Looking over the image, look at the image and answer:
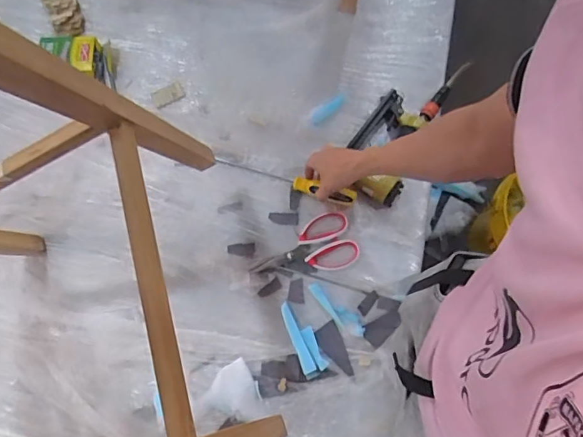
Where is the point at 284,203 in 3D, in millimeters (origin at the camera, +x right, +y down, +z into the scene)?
(-13, -27, 880)

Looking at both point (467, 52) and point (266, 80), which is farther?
point (467, 52)

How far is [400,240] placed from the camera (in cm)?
85.9

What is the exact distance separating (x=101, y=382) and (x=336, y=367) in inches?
15.01

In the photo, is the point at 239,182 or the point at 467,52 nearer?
the point at 239,182

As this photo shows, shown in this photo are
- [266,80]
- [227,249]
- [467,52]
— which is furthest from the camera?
[467,52]

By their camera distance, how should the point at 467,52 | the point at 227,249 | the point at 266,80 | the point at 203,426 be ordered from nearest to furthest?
1. the point at 203,426
2. the point at 227,249
3. the point at 266,80
4. the point at 467,52

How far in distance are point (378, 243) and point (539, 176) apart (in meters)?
0.564

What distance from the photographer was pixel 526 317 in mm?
301

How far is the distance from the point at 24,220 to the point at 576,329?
881 millimetres

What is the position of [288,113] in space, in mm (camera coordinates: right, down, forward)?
(-5, -198, 919)

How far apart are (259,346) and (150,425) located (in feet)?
0.696

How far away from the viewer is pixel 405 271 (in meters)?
0.848

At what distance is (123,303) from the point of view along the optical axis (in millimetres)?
828

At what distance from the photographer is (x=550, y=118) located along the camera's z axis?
309 millimetres

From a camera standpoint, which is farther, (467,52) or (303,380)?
(467,52)

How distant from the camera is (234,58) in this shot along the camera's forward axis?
0.962 metres

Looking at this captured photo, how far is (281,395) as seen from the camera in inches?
30.85

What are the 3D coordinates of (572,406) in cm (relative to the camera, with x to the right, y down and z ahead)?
(12.8, 8.6, 22.3)

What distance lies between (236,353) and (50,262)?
1.187 ft

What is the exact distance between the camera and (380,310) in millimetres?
823

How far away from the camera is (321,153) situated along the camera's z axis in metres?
0.808

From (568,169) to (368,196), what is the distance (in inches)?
23.41
